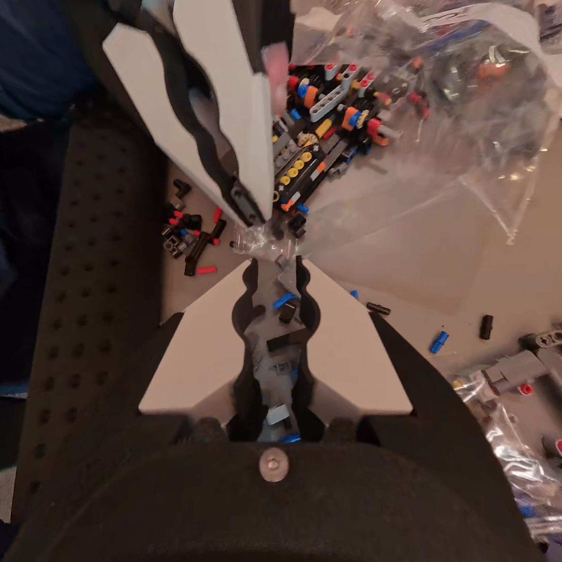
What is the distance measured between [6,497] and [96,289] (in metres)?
0.782

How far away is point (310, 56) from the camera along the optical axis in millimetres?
212

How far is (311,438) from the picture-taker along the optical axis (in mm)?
168

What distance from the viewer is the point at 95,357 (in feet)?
0.589

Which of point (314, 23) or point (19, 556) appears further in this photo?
point (314, 23)

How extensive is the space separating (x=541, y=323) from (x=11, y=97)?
51.8 centimetres

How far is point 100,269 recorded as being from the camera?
0.655 feet

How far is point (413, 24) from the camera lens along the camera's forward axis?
0.599ft

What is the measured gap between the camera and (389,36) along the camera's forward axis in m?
0.193

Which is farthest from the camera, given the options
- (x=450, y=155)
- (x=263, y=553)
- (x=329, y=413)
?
(x=450, y=155)

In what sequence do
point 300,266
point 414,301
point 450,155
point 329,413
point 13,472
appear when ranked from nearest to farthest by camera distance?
point 329,413 < point 300,266 < point 414,301 < point 450,155 < point 13,472

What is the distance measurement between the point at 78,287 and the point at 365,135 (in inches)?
10.18

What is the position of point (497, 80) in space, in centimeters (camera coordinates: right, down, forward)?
(16.5, -15.3, 20.4)

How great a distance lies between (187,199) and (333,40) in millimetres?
169

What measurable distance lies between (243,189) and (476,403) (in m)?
0.177

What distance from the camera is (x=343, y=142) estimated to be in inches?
8.64

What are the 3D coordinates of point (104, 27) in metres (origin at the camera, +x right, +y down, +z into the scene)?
(-0.078, -0.112, 0.115)

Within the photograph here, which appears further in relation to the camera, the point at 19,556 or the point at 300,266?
the point at 300,266

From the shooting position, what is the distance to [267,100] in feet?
0.391

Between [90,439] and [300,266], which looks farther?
[300,266]

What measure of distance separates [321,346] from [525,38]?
231mm

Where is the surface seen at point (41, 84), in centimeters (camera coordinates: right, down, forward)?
(-24.0, -19.6, 25.8)

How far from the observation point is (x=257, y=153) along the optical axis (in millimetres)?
127
